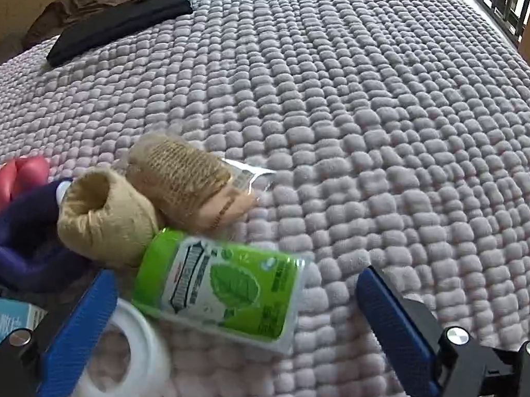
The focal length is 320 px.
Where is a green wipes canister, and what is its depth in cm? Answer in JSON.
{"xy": [224, 289], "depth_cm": 10.3}
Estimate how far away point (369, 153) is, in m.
0.144
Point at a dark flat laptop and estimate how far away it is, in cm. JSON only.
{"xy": [123, 18], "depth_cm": 26.0}
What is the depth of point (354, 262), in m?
0.118
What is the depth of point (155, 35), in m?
0.244
